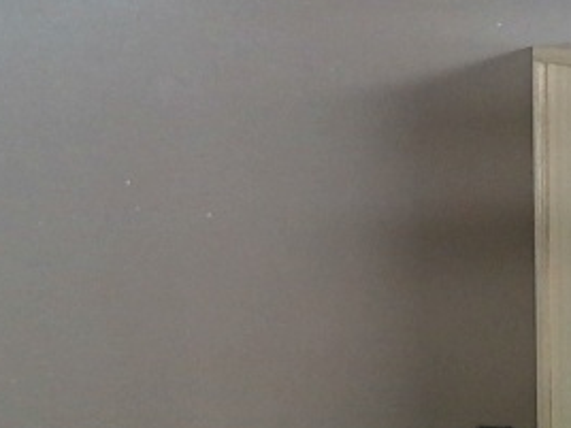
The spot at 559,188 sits 58 centimeters from the camera.
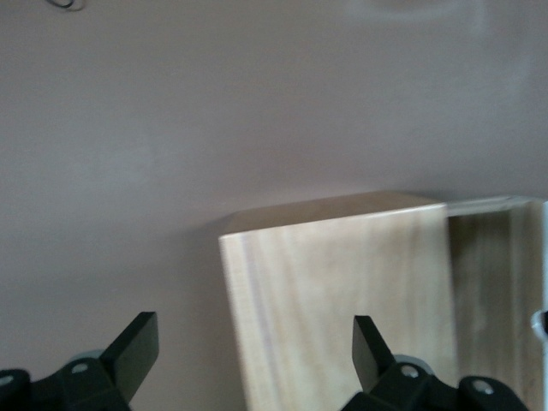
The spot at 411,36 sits 55 centimeters from the camera.
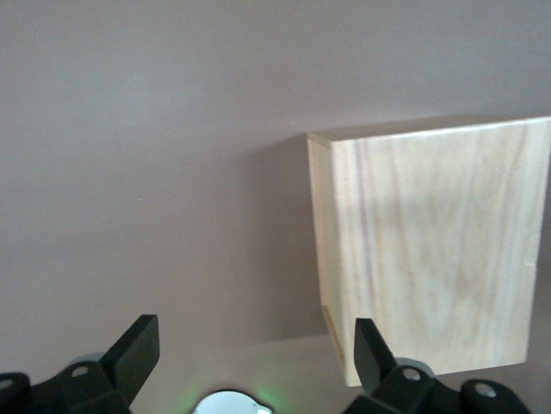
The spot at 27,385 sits 10 centimeters from the camera.
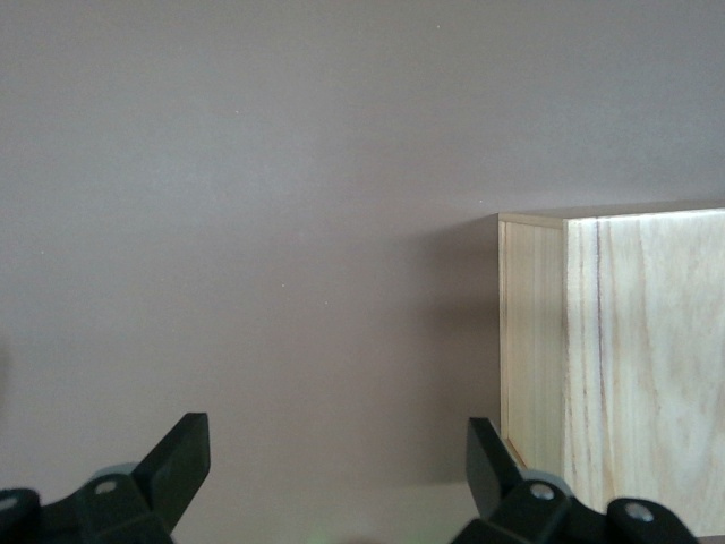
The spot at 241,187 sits 60 centimeters from the camera.
